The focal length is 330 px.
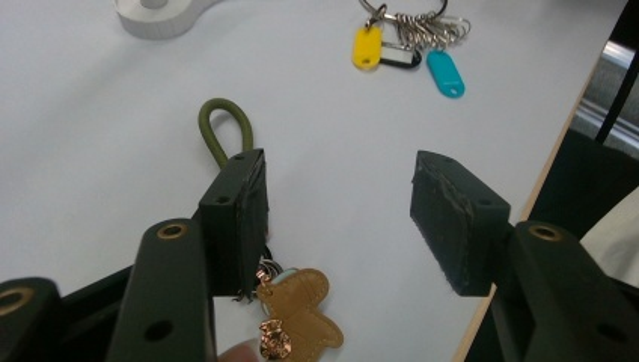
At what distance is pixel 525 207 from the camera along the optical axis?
21.6 centimetres

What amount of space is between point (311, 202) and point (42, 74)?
0.209 meters

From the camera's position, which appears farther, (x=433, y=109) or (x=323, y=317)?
(x=433, y=109)

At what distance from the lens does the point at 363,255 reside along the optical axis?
0.624ft

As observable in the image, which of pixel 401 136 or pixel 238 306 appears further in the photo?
pixel 401 136

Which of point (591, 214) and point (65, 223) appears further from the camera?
point (591, 214)

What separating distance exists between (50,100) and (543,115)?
0.357 meters

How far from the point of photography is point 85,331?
0.209 feet

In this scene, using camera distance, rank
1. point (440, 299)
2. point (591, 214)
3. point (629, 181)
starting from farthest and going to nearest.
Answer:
point (629, 181) → point (591, 214) → point (440, 299)

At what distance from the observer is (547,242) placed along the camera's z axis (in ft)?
0.232

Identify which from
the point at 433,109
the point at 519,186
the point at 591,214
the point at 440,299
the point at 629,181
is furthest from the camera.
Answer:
the point at 629,181

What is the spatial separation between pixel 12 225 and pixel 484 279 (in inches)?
9.13

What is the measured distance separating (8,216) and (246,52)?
0.182 metres

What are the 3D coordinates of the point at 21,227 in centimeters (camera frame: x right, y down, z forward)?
(-16.4, 2.5, 17.9)

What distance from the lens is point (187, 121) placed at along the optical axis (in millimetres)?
220

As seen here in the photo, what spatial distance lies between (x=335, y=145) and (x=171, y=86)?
0.408 ft

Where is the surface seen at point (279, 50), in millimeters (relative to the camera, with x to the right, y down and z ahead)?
(-32, -103, 258)

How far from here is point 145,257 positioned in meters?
0.067

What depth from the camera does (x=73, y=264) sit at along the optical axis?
17.3 cm

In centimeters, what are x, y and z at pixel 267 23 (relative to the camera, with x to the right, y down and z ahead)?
(-4.3, -13.1, 27.0)

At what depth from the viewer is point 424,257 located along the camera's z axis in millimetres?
193

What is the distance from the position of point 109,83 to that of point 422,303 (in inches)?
9.87

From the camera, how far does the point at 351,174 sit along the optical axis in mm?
214
